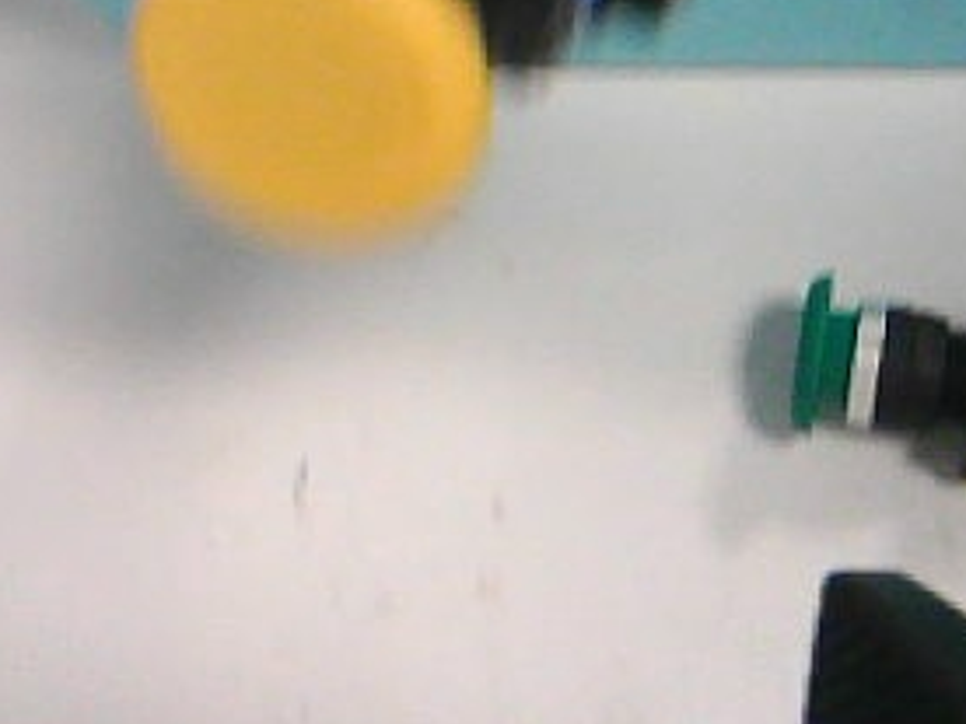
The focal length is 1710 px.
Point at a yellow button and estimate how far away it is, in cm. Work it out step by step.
Pixel: (306, 43)
Edges: (155, 126), (469, 5)
Apparent size = sqrt((469 - 155)^2 + (126 - 5)^2) = 337 px
True size ≈ 4.0 cm
Depth = focal length * true size / apparent size = 1710 * 4.0 / 337 = 20.3 cm
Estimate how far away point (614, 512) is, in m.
0.401
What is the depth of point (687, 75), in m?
0.451
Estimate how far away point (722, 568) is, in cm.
38.7
